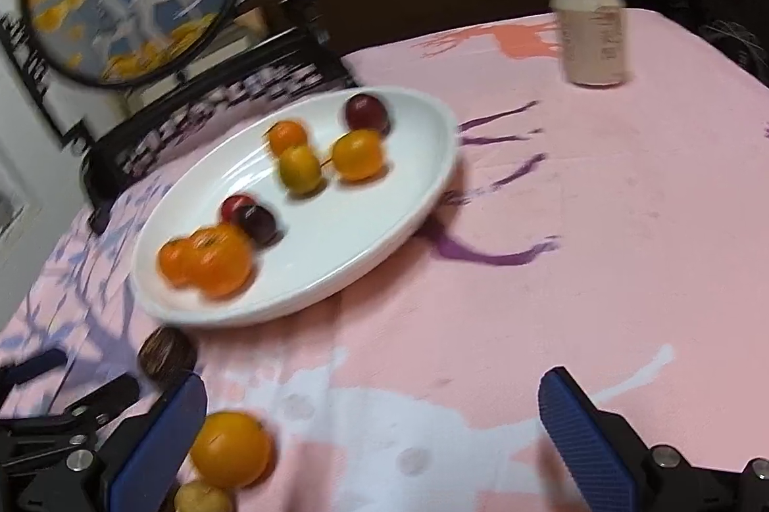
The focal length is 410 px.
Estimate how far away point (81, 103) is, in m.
1.12
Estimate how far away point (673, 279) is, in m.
0.16
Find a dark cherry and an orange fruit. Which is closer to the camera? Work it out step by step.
Dark cherry: pixel (364, 112), depth ~ 30.8 cm
Orange fruit: pixel (233, 447), depth ~ 14.9 cm
Comparison: 14.9 < 30.8
Answer: orange fruit
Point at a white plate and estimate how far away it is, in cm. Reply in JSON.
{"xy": [339, 234], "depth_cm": 25.6}
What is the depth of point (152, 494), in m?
0.07
